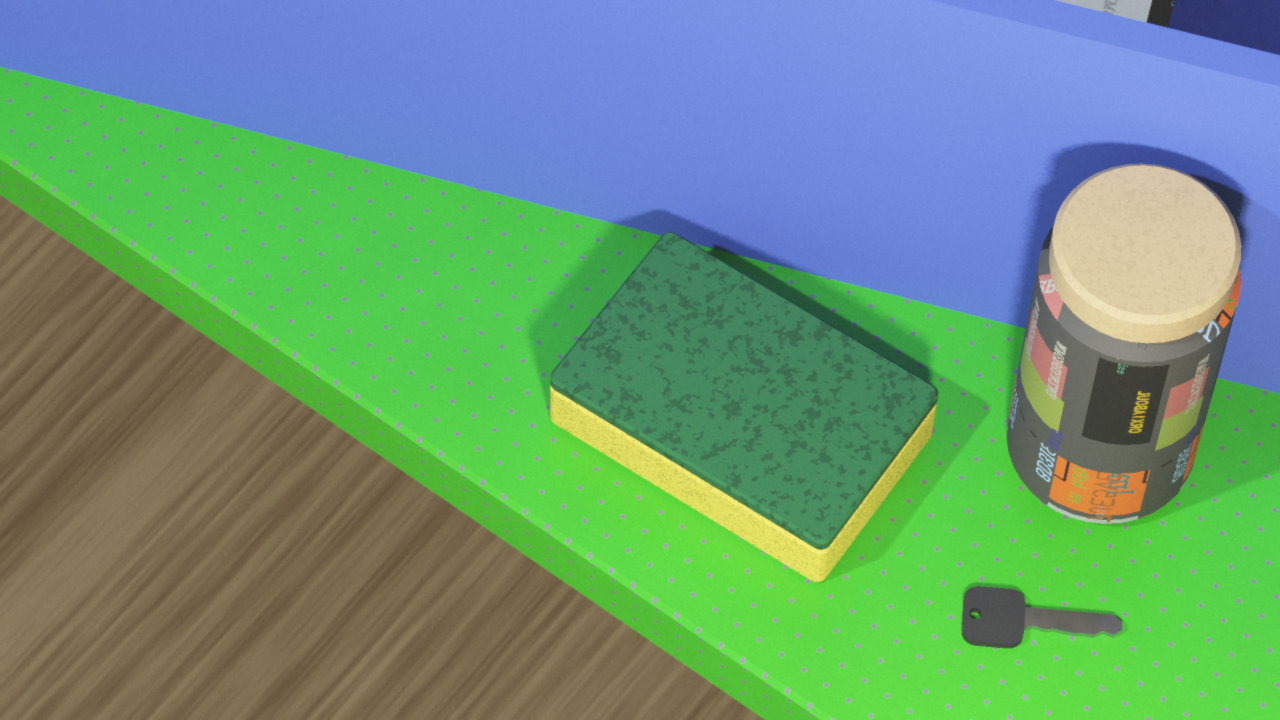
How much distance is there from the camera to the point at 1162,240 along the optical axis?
1277mm

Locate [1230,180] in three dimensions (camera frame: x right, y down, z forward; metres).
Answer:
(0.180, -0.055, 1.305)

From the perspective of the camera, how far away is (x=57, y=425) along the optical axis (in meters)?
2.299

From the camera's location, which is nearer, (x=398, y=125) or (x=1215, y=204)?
(x=1215, y=204)

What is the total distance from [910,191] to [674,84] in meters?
0.083

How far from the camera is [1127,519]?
1.368 meters

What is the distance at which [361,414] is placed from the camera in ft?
4.592

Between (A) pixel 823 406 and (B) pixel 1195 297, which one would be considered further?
(A) pixel 823 406

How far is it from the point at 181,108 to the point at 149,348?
890 millimetres

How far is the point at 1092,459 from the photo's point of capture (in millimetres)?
1335

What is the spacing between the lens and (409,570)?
2260 mm

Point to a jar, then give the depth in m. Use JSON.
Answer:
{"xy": [1123, 342], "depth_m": 1.278}

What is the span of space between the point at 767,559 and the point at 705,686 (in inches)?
34.21

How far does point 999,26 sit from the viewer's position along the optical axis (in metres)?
1.271

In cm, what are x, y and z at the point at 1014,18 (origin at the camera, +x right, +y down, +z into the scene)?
(11.1, -10.1, 126.7)

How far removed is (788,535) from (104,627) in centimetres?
95.4

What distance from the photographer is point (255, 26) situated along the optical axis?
4.554ft

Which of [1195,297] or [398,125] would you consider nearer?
[1195,297]

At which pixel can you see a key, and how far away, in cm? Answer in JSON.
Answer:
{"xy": [1016, 618], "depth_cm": 135.4}
